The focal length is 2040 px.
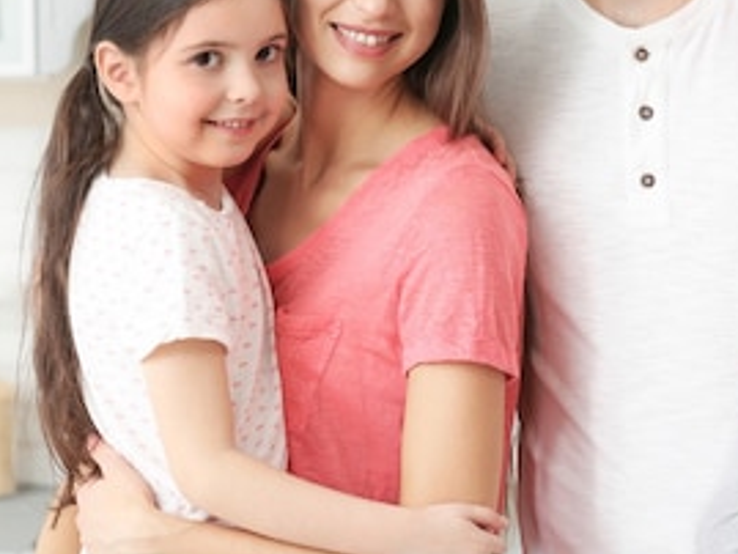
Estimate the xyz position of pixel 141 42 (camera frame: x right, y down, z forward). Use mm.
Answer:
(-186, -192, 1676)

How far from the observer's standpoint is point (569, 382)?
182 centimetres

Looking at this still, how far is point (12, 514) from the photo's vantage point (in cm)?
332

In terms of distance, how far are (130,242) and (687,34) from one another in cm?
54

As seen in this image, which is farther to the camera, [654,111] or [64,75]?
[64,75]

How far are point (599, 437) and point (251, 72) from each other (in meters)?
0.45

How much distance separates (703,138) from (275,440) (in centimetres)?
46

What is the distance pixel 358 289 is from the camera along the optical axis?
168 cm

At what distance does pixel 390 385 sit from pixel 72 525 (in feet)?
1.23

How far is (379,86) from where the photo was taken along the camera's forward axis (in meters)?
1.75

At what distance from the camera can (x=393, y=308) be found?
5.47 feet

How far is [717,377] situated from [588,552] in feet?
0.64

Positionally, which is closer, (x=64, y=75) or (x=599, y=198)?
(x=599, y=198)

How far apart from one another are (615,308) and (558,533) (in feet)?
0.70

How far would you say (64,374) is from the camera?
172cm

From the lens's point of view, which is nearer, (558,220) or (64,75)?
(558,220)

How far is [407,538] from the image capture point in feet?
5.17

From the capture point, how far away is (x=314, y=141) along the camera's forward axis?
1786mm

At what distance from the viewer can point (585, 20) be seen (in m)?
1.85

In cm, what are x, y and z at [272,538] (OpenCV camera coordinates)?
(-7, 20, 160)

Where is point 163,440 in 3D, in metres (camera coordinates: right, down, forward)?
(-0.16, 0.13, 1.62)
